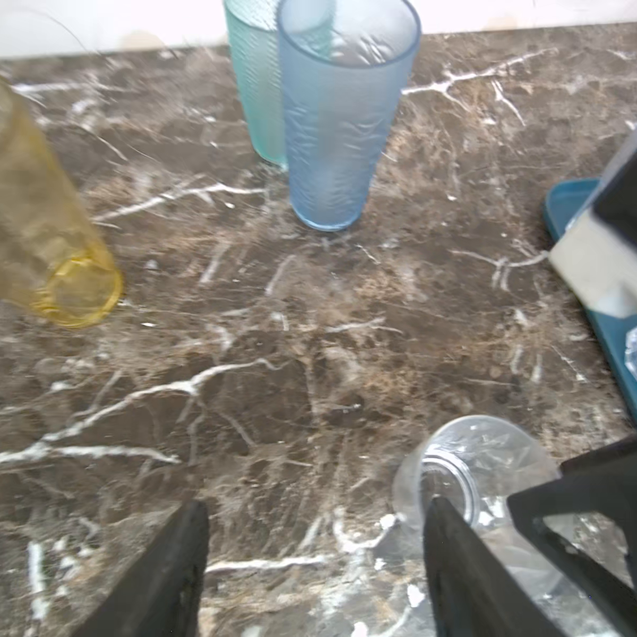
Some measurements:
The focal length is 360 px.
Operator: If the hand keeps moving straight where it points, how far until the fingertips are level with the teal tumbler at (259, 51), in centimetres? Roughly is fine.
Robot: 24
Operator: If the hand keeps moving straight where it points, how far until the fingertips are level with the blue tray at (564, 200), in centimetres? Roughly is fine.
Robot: 28
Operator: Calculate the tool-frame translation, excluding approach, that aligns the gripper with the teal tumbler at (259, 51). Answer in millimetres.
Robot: 37 left; 130 up
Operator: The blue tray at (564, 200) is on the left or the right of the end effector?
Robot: right
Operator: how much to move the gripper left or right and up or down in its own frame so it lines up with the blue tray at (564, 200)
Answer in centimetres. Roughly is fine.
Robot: 24 right; 3 up
